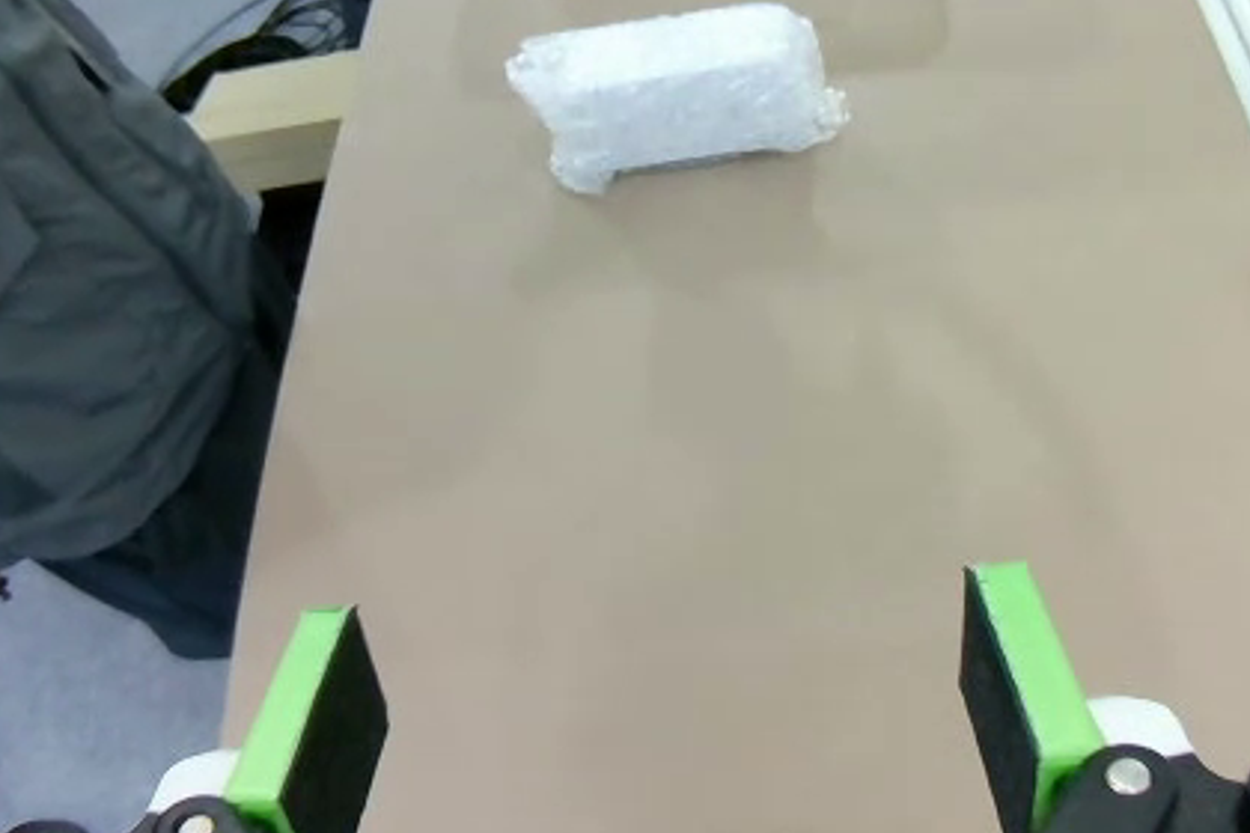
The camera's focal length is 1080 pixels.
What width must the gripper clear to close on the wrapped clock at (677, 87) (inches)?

3.4 in

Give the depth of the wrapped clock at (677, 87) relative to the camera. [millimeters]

590 mm

